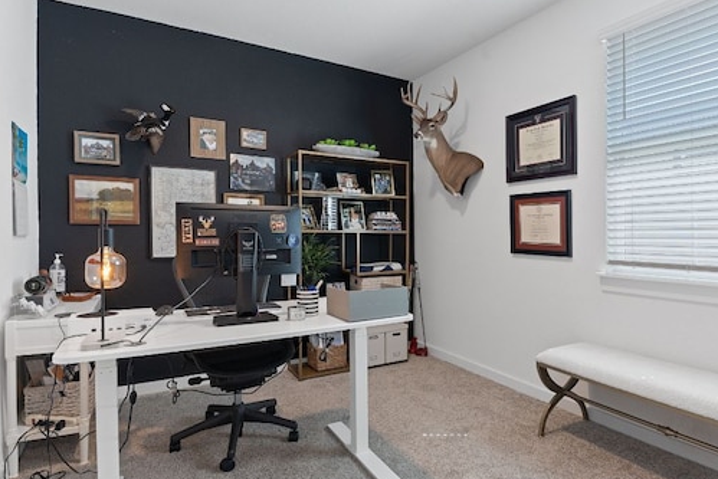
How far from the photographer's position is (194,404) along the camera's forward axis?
3141 millimetres

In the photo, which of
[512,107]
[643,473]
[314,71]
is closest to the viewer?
[643,473]

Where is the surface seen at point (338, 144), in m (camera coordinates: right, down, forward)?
(-0.17, -0.85, 3.88)

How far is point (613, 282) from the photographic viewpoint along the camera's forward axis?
2.49 metres

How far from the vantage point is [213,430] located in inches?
107

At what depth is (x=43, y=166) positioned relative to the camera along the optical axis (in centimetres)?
315

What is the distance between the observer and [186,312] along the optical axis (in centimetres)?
239

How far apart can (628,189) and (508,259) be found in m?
1.06

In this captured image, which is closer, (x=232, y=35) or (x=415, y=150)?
(x=232, y=35)

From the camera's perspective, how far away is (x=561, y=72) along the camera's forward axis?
2783 mm

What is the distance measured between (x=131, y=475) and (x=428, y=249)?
2849 mm

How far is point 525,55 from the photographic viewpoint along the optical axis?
306 centimetres

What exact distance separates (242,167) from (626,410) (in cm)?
323

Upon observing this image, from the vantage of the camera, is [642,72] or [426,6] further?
[426,6]

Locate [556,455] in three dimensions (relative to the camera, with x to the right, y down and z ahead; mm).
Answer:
(1055, 1151, 2244)

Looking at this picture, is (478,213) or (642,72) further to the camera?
(478,213)

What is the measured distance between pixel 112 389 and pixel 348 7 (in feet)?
8.72

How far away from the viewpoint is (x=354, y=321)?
2116 millimetres

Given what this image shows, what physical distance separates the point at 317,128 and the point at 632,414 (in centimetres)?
324

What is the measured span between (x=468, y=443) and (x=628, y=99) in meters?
2.19

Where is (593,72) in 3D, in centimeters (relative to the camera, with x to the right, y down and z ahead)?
(147, -105, 258)

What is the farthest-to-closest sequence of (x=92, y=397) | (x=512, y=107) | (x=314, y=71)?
(x=314, y=71) → (x=512, y=107) → (x=92, y=397)

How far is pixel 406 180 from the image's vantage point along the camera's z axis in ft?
14.1
